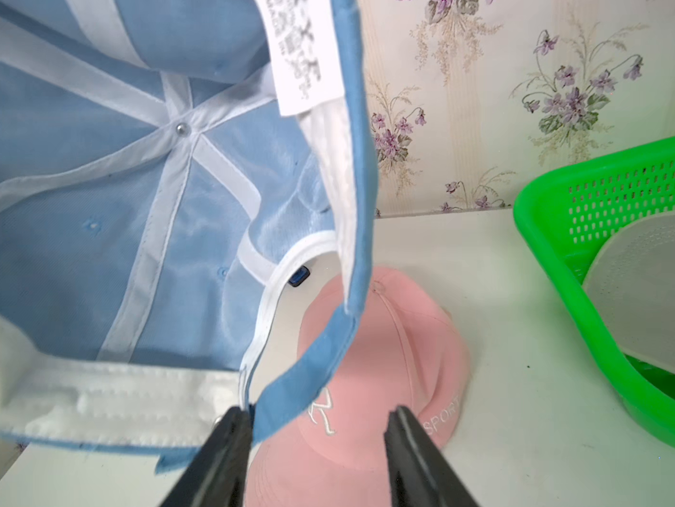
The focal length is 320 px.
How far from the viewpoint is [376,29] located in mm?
424

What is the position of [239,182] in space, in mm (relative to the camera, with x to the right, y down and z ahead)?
(-51, -34, 161)

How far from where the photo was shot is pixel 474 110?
0.455m

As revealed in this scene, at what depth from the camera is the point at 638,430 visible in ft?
0.930

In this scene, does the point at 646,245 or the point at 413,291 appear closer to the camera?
the point at 413,291

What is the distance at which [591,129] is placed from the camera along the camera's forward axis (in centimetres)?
43.2

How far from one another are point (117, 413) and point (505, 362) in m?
0.342

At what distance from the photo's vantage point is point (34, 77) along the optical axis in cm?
12.1

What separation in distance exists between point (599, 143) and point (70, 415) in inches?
22.78

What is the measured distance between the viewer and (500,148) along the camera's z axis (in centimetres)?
47.7

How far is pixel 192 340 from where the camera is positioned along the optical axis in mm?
162

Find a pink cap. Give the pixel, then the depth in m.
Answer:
(387,351), 0.290 m

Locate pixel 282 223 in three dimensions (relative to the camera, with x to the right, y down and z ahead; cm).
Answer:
(-2.7, -1.4, 15.5)

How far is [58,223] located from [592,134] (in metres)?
0.557

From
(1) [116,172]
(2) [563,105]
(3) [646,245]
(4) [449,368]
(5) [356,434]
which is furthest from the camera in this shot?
(2) [563,105]

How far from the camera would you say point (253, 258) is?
0.164 m

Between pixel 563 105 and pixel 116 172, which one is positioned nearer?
pixel 116 172

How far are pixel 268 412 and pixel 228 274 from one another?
66 millimetres
